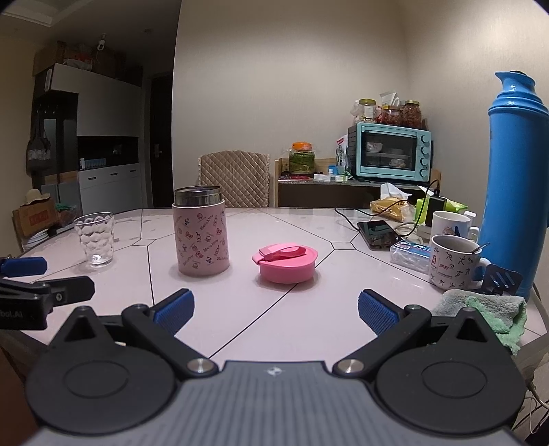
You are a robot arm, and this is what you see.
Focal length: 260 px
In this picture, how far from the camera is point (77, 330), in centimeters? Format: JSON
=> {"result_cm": 6.3}
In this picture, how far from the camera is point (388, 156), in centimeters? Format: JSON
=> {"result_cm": 125.7}
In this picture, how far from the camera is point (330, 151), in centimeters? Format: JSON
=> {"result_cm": 150.9}
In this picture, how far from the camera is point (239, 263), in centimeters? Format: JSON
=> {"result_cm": 43.2}
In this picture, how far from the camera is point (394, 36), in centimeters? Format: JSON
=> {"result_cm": 123.2}
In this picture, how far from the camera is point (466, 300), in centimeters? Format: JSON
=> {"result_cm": 22.5}
